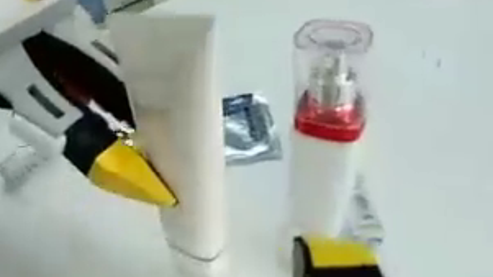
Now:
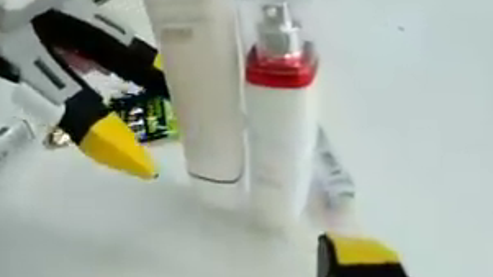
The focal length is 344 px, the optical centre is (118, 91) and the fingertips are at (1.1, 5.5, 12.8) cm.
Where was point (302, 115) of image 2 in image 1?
[345, 166]
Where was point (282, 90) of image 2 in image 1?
[329, 143]
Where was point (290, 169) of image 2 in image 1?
[326, 217]
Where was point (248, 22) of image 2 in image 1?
[303, 70]
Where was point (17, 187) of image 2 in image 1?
[44, 200]
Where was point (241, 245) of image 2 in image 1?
out of view
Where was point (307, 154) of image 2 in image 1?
[344, 202]
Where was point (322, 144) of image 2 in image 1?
[357, 190]
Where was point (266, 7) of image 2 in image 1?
[323, 58]
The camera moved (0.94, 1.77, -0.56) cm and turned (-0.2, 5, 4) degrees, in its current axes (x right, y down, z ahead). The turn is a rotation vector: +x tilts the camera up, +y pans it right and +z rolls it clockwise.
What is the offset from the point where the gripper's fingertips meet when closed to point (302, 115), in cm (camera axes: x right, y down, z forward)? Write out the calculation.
In image 1: (345, 166)
Lens distortion: too large to triangulate
Estimated depth: about 15.7 cm
Right of the camera: about 9.3 cm
Down from the camera: about 1.2 cm
Offset = (right, down, depth) - fingertips = (9.3, 1.2, 15.7) - (1.1, 5.5, 12.8) = (8.2, -4.3, 2.9) cm
If I closed now, would that point be between the fingertips? no
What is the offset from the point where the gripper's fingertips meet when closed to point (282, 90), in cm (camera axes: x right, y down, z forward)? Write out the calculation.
In image 1: (329, 143)
Lens distortion: too large to triangulate
Estimated depth: about 15.4 cm
Right of the camera: about 8.0 cm
Down from the camera: about 0.0 cm
Offset = (right, down, depth) - fingertips = (8.0, 0.0, 15.4) - (1.1, 5.5, 12.8) = (6.9, -5.5, 2.6) cm
If I closed now, would that point be between the fingertips? no
